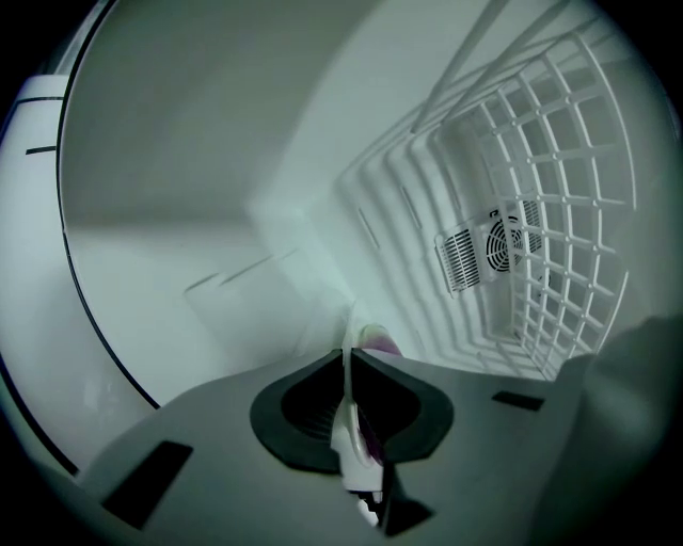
Farther one, the spot at (x=384, y=233) or the spot at (x=356, y=359)?
Answer: The spot at (x=384, y=233)
Tell me the distance between the camera and the spot at (x=370, y=231). Give it in cm.
Answer: 20.1 cm
How far off is the spot at (x=486, y=209) from whoever took this picture, in cm?
Answer: 16.4 cm
